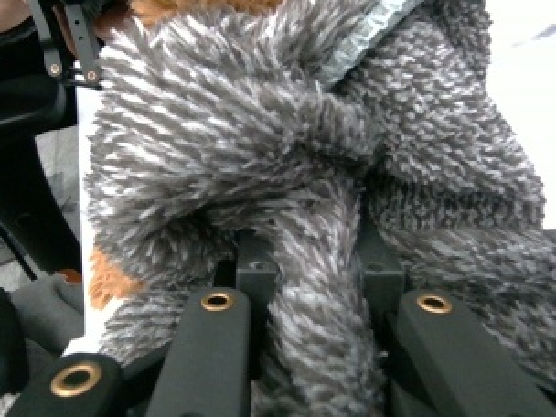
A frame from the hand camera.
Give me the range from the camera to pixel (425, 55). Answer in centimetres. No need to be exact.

Roughly 9 cm

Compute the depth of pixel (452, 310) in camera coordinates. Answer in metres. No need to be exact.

Roughly 0.07 m

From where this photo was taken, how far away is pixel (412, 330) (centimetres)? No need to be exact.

Roughly 7 cm

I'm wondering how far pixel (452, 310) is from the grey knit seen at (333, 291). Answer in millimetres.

Roughly 20 mm

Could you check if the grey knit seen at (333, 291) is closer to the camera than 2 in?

No

